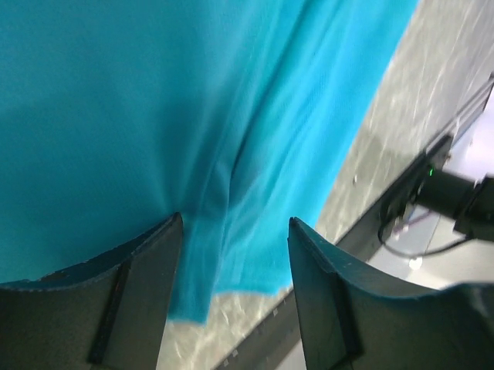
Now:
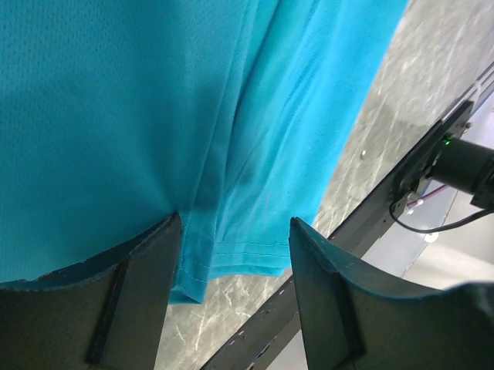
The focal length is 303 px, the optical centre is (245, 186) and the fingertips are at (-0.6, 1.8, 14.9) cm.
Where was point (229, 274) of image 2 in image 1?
[228, 292]
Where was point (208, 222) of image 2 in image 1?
[214, 236]
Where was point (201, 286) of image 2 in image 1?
[201, 300]
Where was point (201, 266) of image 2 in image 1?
[204, 279]
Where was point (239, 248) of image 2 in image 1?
[238, 266]
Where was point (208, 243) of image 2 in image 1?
[212, 256]
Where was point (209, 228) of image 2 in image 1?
[214, 242]
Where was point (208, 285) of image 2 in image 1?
[209, 303]
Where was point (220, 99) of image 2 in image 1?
[229, 121]
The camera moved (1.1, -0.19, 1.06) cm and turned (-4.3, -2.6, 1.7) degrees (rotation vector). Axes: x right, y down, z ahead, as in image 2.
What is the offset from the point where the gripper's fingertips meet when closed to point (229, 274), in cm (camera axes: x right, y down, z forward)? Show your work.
In image 1: (228, 292)
Lens distortion: small
Without the rotation = (228, 292) rotated by (4.3, 2.6, -1.7) degrees = (245, 267)
Disparity in x = 245 - 229 = 16 px
Pixels from centre = 245 - 245 = 0 px
Depth = (focal length * move right - pixels from centre * move ahead) / disparity = (303 * 1.1 - 0 * 1.06) / 16 = (333.3 - 0) / 16 = 333.3 / 16 = 20.8 cm
Right of the camera = (x - centre x) * depth / focal length = (229 - 245) * 20.8 / 303 = -1.1 cm
Down from the camera = (y - centre y) * depth / focal length = (274 - 186) * 20.8 / 303 = 6.0 cm
Offset = (right, down, depth) - fingertips = (-1.1, 6.0, 20.8) - (-0.6, 1.8, 14.9) = (-0.5, 4.2, 5.9) cm
Between the fingers? no
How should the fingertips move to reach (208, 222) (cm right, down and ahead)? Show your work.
In image 1: (214, 236)
Lens distortion: small
Without the rotation = (214, 236) rotated by (4.3, 2.6, -1.7) degrees = (229, 213)
Disparity in x = 229 - 208 = 21 px
Pixels from centre = 229 - 245 = -16 px
Depth = (focal length * move right - pixels from centre * move ahead) / disparity = (303 * 1.1 - (-16) * 1.06) / 21 = (333.3 - (-16.96)) / 21 = 350.26 / 21 = 16.7 cm
Right of the camera = (x - centre x) * depth / focal length = (208 - 245) * 16.7 / 303 = -2.0 cm
Down from the camera = (y - centre y) * depth / focal length = (222 - 186) * 16.7 / 303 = 2.0 cm
Offset = (right, down, depth) - fingertips = (-2.0, 2.0, 16.7) - (-0.6, 1.8, 14.9) = (-1.4, 0.2, 1.8) cm
Between the fingers? maybe
